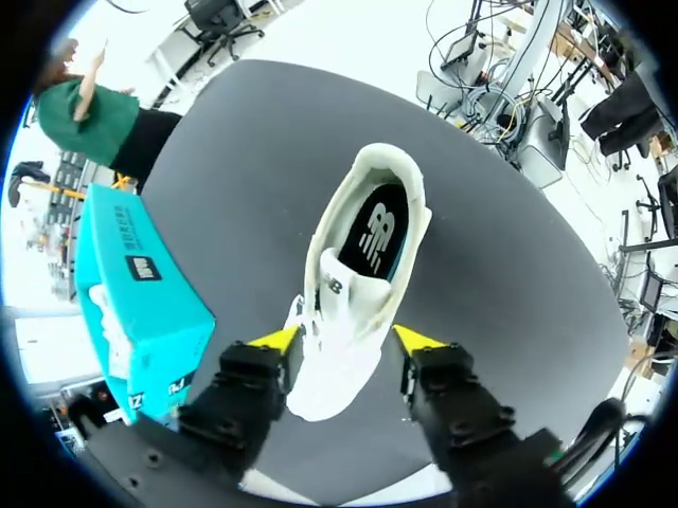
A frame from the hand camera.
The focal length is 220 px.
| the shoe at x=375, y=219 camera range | 19.4 cm |
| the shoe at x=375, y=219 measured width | 7.3 cm |
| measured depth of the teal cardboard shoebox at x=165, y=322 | 19.8 cm |
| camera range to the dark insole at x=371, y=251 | 19.6 cm |
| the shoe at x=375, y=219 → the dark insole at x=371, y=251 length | 2.8 cm |
